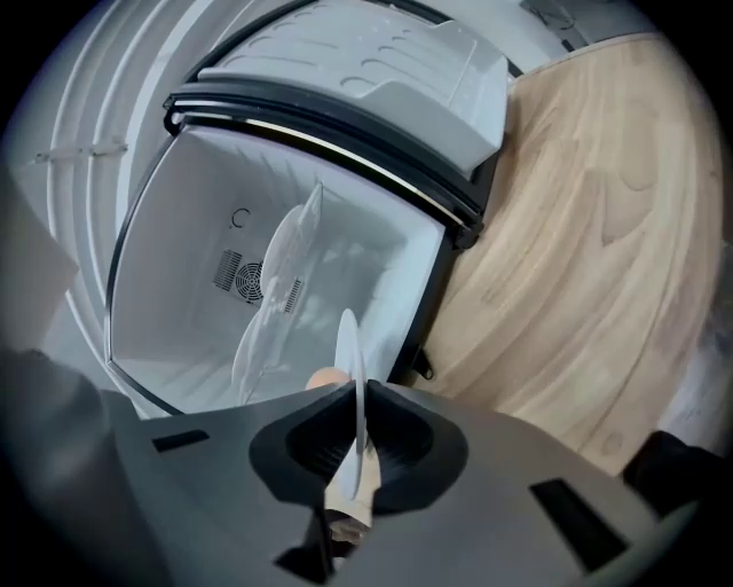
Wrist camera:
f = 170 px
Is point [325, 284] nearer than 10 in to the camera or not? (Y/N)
N.
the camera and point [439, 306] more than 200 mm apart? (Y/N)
Y.
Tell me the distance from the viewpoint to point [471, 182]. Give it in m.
Point [471, 182] sits about 0.162 m away.
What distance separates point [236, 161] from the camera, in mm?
183 mm, roughly.
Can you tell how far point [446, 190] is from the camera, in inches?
Its depth is about 6.5 in.
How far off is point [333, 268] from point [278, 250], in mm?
About 201 mm.
